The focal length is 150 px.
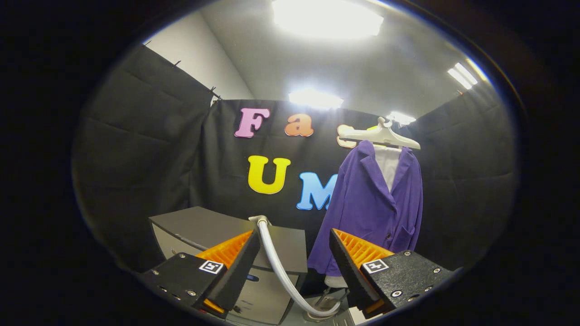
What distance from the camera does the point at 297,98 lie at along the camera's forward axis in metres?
2.97

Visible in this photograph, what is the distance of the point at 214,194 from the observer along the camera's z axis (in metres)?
0.93

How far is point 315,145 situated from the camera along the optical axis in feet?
3.54

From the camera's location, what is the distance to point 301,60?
5.360ft

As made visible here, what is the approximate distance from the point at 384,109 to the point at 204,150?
11.895 feet

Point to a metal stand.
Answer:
(326,300)

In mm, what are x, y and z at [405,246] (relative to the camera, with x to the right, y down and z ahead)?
(436, 345, 372)

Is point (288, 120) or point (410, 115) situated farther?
point (410, 115)

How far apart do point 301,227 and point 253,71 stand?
8.465 ft

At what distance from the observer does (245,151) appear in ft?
3.42

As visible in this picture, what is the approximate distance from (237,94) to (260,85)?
0.71 metres

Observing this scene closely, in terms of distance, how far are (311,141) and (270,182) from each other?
45.5cm

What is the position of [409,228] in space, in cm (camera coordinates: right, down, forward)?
(44.1, 26.0, 38.9)

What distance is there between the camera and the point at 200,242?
272 mm

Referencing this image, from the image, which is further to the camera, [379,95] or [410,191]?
[379,95]

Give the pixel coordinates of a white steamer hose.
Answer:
[280,266]

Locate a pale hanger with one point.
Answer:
[379,135]

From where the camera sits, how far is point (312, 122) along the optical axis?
3.671ft

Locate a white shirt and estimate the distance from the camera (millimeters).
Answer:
(389,163), 471 millimeters

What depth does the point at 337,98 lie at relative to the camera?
2745 mm

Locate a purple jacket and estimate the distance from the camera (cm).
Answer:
(373,203), 44.0 cm

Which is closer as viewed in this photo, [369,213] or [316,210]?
[369,213]
